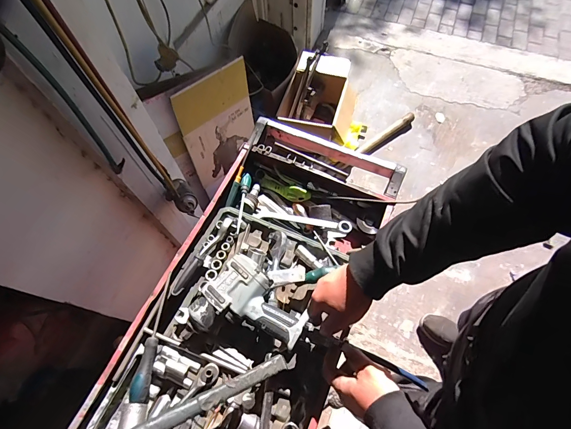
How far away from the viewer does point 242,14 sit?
160.2 cm

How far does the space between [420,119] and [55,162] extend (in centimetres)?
178.0

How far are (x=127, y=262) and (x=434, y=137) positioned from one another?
164.7 cm

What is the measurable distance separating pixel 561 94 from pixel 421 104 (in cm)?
83.6

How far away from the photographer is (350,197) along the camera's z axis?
750 mm

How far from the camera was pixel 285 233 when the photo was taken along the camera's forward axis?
0.708 metres

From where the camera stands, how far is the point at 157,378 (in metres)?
0.594

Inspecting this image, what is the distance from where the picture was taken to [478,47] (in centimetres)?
215.1

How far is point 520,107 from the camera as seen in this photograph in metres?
1.865

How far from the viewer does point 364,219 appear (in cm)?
76.3

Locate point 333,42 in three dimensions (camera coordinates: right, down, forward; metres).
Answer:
(0.302, -1.094, 2.064)

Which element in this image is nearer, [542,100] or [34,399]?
[34,399]

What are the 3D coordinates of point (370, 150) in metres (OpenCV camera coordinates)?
(0.466, -0.350, 1.781)

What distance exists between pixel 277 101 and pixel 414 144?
78.9 cm

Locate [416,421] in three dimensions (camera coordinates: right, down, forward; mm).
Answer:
(167, 264, 413)

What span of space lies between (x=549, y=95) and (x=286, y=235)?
2.093 metres

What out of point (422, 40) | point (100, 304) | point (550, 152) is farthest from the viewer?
point (422, 40)

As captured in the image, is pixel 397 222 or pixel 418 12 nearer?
pixel 397 222

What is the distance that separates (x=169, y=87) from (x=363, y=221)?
79.9 cm

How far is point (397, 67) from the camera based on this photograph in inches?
79.05

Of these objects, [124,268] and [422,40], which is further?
[422,40]

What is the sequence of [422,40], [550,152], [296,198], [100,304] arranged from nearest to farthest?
[550,152] → [296,198] → [100,304] → [422,40]

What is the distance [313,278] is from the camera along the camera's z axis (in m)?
0.627
